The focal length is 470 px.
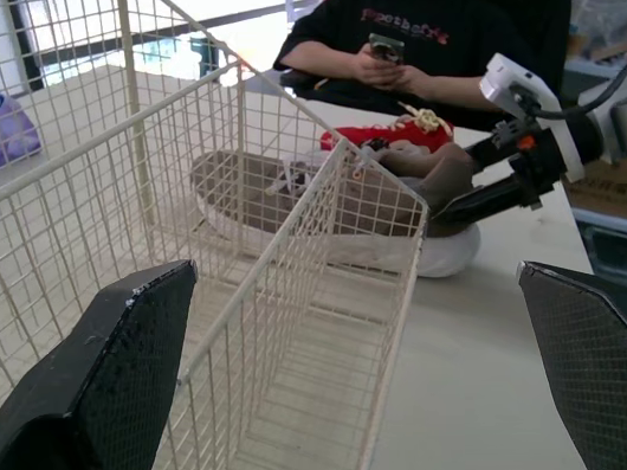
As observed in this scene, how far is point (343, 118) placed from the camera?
2.321 feet

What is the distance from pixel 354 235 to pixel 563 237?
25.9cm

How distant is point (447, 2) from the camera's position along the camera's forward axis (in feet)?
3.811

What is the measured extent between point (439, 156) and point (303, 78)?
2.446 feet

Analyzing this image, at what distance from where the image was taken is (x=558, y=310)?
3.33 inches

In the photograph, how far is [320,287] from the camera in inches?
15.69

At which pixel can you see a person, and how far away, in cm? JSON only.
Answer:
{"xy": [443, 27], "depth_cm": 115.7}

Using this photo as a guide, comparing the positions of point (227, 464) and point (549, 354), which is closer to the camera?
point (549, 354)

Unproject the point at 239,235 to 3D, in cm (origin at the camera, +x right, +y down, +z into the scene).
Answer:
(-6.3, 0.0, 40.1)

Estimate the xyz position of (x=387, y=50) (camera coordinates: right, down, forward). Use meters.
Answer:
(0.156, -0.390, 0.986)

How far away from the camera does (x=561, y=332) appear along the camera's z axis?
84mm

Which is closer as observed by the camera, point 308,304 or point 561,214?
point 308,304

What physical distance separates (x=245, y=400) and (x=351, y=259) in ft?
0.575

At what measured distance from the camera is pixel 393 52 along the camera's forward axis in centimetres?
99.3

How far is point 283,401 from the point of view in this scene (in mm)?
307

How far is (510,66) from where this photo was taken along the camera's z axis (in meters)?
0.356

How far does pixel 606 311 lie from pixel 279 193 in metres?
0.351
